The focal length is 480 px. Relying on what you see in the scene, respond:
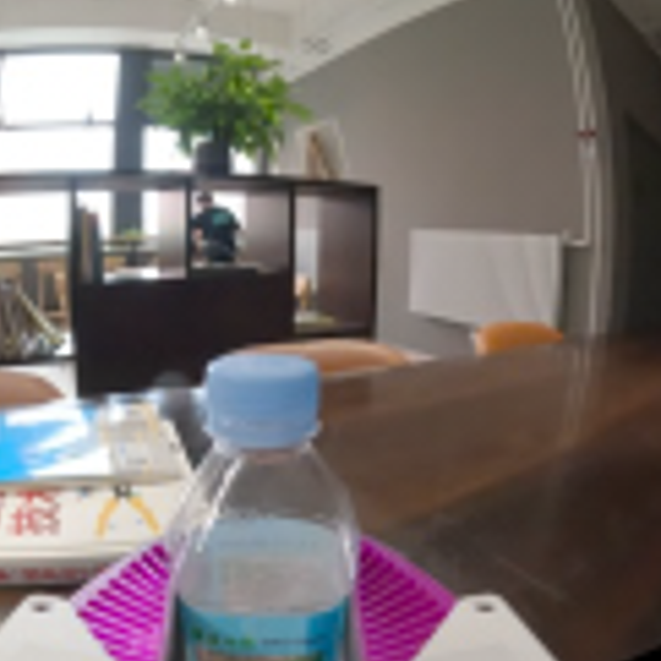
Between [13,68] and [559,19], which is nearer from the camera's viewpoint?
[559,19]

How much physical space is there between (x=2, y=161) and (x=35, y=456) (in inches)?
232.83

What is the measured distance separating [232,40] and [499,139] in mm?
3697

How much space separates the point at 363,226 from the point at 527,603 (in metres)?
1.697

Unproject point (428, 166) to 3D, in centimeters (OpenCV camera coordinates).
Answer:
(85.1, -135.6, 377.9)

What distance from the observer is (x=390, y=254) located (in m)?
4.269

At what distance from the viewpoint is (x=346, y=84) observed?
4.600 metres

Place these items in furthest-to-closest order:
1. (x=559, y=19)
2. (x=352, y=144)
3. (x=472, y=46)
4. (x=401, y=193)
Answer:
(x=352, y=144) → (x=401, y=193) → (x=472, y=46) → (x=559, y=19)

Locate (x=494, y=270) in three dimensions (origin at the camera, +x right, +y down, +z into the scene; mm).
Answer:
(1172, -424, 3239)

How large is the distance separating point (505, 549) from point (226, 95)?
154.2 centimetres

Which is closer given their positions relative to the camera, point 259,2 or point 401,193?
point 401,193

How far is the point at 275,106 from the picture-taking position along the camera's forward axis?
1.560 m

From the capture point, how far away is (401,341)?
4.187 metres

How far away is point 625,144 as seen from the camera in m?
2.505

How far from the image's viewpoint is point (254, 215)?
6.180 ft

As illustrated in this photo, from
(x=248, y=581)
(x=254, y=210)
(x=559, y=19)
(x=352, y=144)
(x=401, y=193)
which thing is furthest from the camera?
(x=352, y=144)

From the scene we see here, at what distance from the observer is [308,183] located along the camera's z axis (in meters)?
1.585

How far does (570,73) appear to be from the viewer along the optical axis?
2532mm

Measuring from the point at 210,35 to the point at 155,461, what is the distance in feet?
19.537

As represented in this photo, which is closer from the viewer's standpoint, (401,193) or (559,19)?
(559,19)

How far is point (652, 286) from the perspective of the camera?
2.717 meters

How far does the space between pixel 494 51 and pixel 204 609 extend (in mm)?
3904

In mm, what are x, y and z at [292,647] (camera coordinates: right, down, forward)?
(-7, 89, 113)
